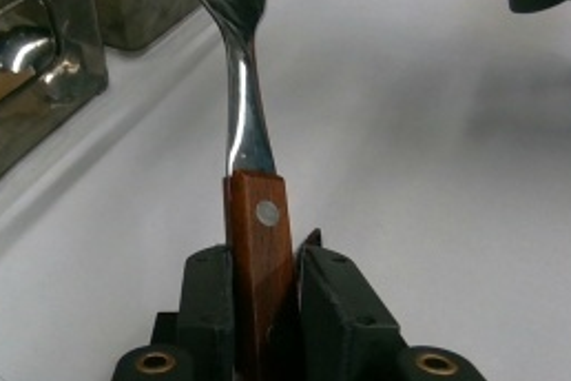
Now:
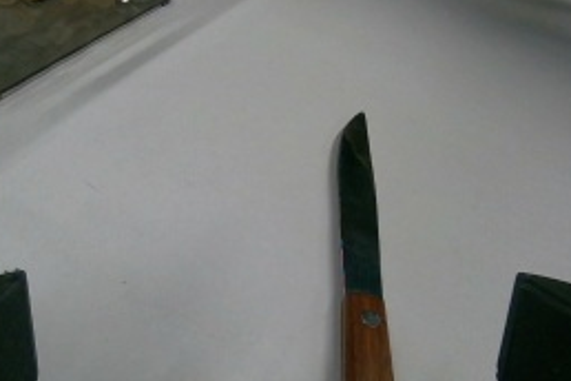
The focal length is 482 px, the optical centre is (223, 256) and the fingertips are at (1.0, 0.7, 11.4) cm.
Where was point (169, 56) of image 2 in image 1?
[103, 167]
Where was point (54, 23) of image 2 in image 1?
out of view
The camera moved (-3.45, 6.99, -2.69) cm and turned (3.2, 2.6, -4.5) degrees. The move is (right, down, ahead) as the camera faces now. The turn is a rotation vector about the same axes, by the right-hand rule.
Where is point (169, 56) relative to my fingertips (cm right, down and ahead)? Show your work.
Match in image 1: (103, 167)
Lens distortion: small
With the camera's turn undone = (103, 167) rotated by (-3.2, -2.6, 4.5) degrees = (87, 184)
Parallax in y = 184 − 56 = 128 px
Pixels from centre = 184 − 256 = -72 px
Depth = (focal length × move down − pixels from centre × move ahead) ÷ parallax = (482 × 6.99 − (-72) × (-2.69)) ÷ 128 = (3369.18 − 193.68) ÷ 128 = 3175.5 ÷ 128 = 24.8 cm
Right of the camera = (x − centre x) × depth ÷ focal length = (169 − 223) × 24.8 ÷ 482 = -2.8 cm
Down from the camera = (y − centre y) × depth ÷ focal length = (56 − 256) × 24.8 ÷ 482 = -10.3 cm
Offset = (right, down, depth) − fingertips = (-2.8, -10.3, 24.8) − (1.0, 0.7, 11.4) = (-3.8, -11.0, 13.4) cm
If I closed now, would that point be between the fingertips? no
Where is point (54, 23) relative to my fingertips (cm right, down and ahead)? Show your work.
Match in image 1: out of view, so can't triangulate
Depth by eye ≈ 21.0 cm
Right of the camera ≈ -7.5 cm
Down from the camera ≈ -10.3 cm
Offset = (right, down, depth) − fingertips = (-7.5, -10.3, 21.0) − (1.0, 0.7, 11.4) = (-8.5, -11.0, 9.6) cm
If I closed now, would that point be between the fingertips? no
